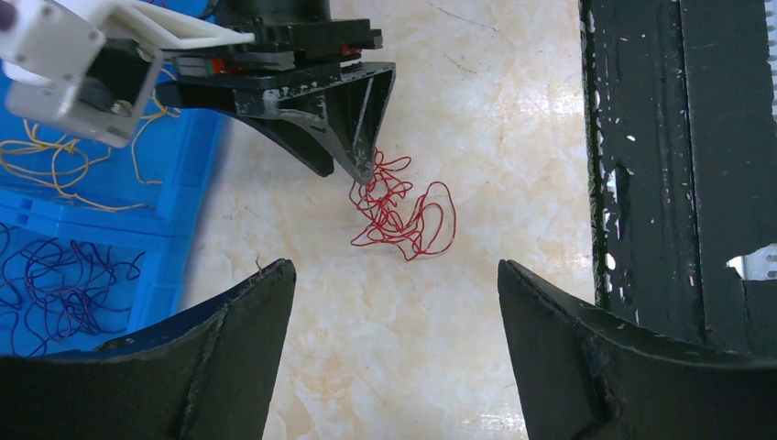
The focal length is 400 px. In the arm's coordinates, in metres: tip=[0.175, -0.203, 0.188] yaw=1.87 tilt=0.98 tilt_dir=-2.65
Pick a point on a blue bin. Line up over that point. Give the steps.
Blue bin: pixel (47, 220)
Going straight down, the gripper lands at: (455, 262)
Error right in the picture ~ -0.260 m
Error up in the picture ~ 0.030 m
Picture right, in the arm's axes = (cos(yaw), sin(yaw)) = (cos(1.87), sin(1.87)) = (-0.295, 0.956)
Picture up, in the arm's axes = (-sin(yaw), cos(yaw)) = (-0.956, -0.295)
Move = error right * picture right + error up * picture up = -0.260 * (-0.295, 0.956) + 0.030 * (-0.956, -0.295) = (0.048, -0.257) m
Target = tip + move = (0.175, -0.203) + (0.048, -0.257) = (0.223, -0.460) m
Distance to move = sqrt(0.048**2 + (-0.257)**2) = 0.261 m
Already lined up (within 0.02 m)? 0.261 >= 0.02, so no
